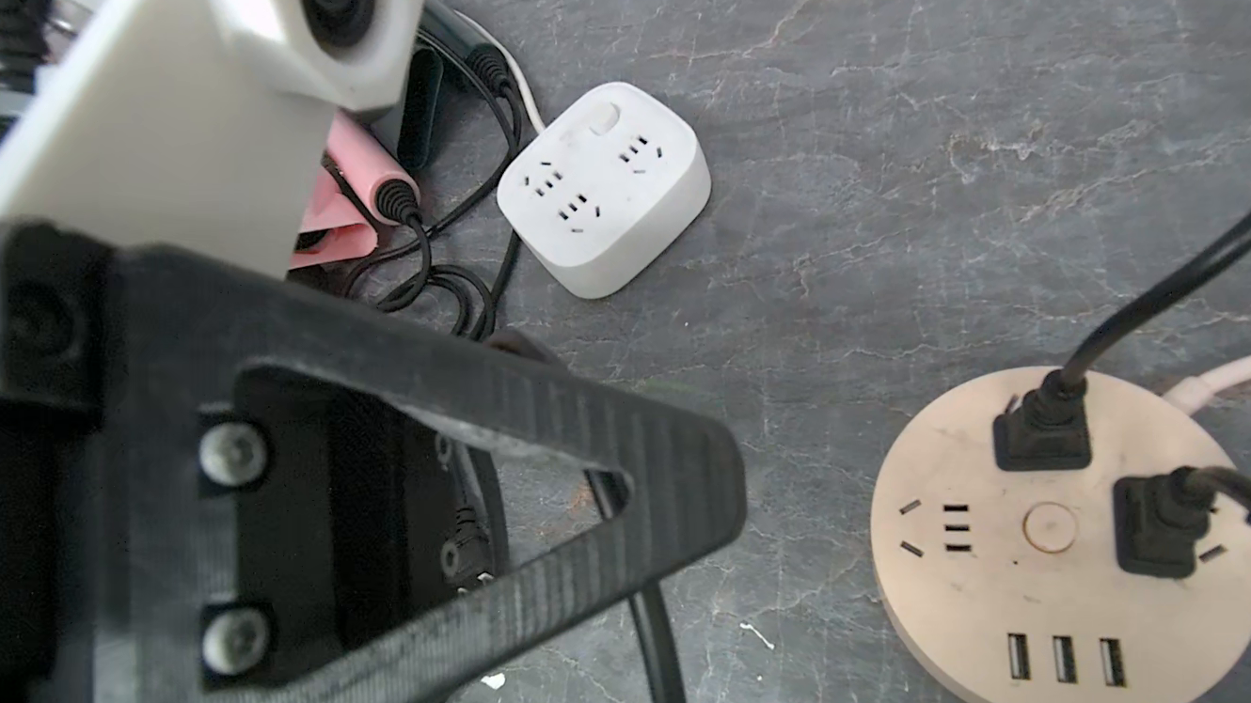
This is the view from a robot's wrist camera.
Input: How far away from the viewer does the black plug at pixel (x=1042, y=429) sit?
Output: I'd say 18.9 centimetres.
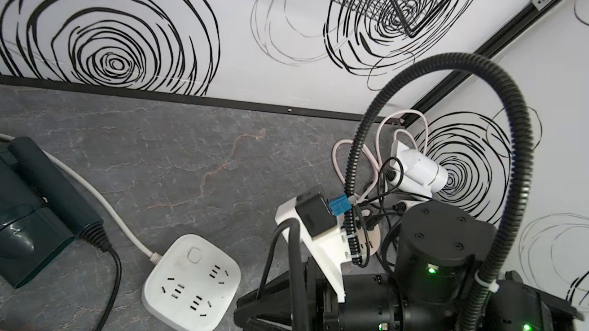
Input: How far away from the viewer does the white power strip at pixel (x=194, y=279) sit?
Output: I'd say 36.9 centimetres.
